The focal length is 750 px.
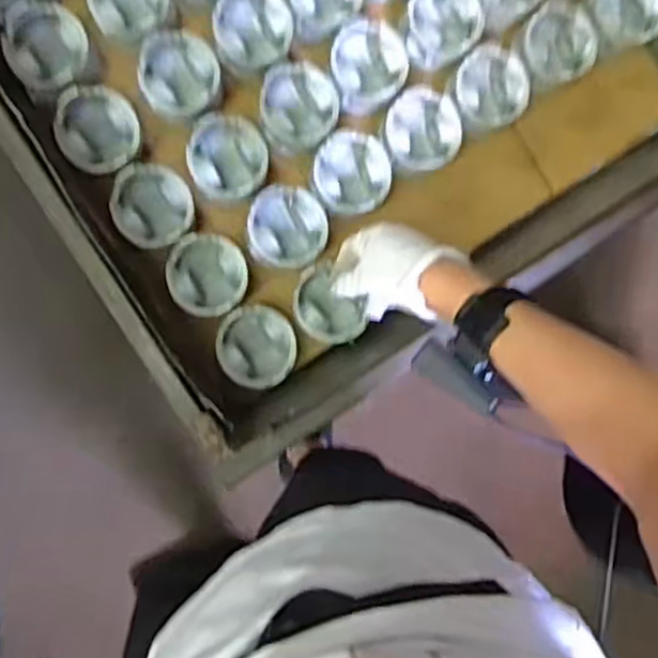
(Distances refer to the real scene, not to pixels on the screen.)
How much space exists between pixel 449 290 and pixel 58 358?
101.4 centimetres

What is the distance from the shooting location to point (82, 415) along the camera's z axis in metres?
1.378

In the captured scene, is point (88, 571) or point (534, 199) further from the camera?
point (88, 571)

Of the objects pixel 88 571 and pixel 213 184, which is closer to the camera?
pixel 213 184

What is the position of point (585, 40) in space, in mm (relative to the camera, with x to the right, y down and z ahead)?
(313, -352, 903)

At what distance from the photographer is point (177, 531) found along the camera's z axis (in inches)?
53.07

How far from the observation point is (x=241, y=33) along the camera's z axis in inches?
33.87

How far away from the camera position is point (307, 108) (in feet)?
2.888

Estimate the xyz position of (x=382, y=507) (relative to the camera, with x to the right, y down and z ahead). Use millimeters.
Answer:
(39, 128, 540)

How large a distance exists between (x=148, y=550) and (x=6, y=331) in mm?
467

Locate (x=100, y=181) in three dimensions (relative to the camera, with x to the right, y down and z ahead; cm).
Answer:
(-26.5, -17.1, 86.8)

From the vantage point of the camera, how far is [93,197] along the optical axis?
873 millimetres

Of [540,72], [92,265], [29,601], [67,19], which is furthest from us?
[29,601]

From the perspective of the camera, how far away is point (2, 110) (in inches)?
25.46

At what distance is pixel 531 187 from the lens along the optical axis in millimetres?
945

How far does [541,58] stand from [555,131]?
13.4cm

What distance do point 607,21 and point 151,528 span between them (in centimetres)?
107.8

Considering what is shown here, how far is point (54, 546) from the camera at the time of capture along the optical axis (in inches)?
51.72

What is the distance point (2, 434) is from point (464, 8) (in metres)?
1.039

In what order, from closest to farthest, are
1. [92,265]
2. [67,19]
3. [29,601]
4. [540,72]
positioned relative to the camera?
[92,265], [67,19], [540,72], [29,601]

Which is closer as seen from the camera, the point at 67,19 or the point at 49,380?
the point at 67,19

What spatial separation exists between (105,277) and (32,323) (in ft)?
2.556

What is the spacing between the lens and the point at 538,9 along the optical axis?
0.899 metres
